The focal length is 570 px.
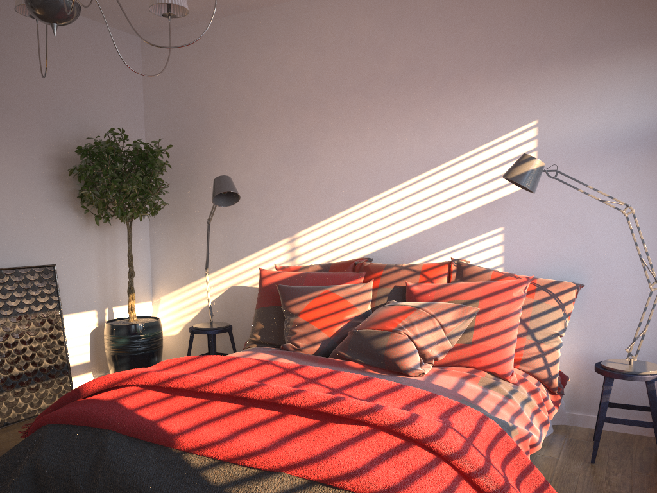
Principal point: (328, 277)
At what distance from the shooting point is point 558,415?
3410 mm

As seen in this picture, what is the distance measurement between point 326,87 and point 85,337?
2694 mm

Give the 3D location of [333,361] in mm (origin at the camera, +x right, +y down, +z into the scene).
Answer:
(26, 442, 3013)

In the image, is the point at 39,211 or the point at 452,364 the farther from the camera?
the point at 39,211

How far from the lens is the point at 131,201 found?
14.3 ft

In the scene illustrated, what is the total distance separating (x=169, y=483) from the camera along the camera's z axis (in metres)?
1.96

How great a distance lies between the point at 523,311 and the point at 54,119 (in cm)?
357

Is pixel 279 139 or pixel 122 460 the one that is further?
pixel 279 139

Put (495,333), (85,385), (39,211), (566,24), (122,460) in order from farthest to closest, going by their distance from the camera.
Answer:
(39,211), (566,24), (495,333), (85,385), (122,460)

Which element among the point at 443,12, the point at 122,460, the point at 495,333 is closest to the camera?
the point at 122,460

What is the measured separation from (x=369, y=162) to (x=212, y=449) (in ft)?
8.42

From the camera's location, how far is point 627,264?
3.28m

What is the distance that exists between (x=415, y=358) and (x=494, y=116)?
67.9 inches

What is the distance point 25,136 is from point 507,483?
3892 mm

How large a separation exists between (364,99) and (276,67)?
80cm

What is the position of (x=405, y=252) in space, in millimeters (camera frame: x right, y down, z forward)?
(534, -174, 3927)

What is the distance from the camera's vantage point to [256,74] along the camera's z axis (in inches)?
173

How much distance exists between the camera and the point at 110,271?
4.70 meters

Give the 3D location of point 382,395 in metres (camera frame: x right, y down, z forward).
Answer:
(0.21, 0.46, 2.22)

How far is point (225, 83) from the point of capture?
4.54 meters

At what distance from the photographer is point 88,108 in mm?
4482

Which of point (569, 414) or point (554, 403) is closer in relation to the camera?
point (554, 403)

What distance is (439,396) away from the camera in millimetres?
2203
